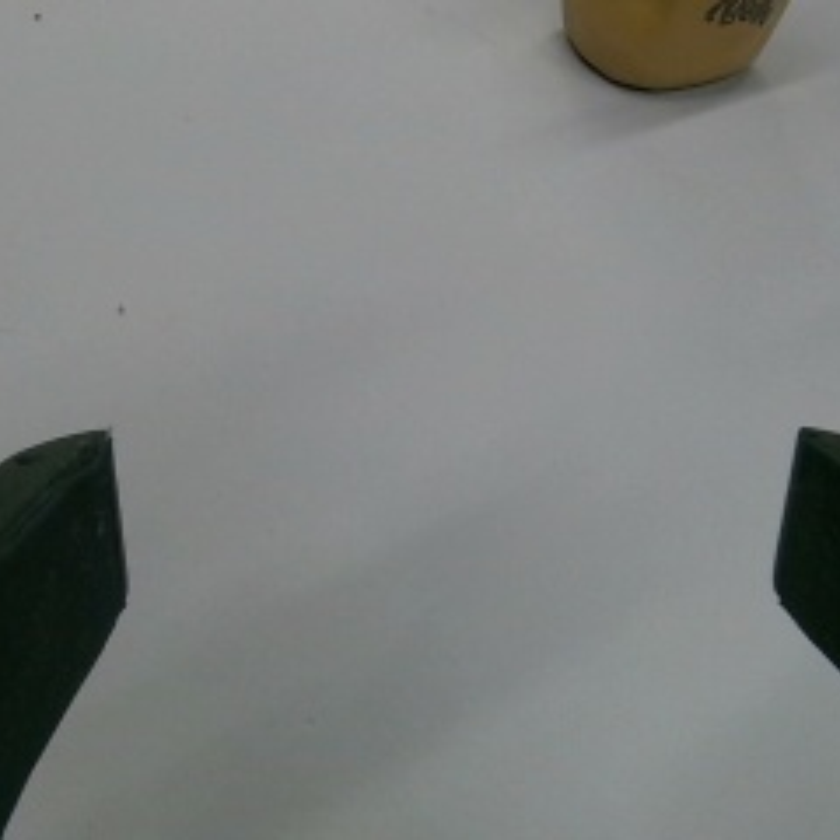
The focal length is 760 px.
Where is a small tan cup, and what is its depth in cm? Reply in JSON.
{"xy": [666, 43], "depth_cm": 28.0}
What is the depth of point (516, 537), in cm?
18.1
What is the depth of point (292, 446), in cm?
19.2
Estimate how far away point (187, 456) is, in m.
0.189
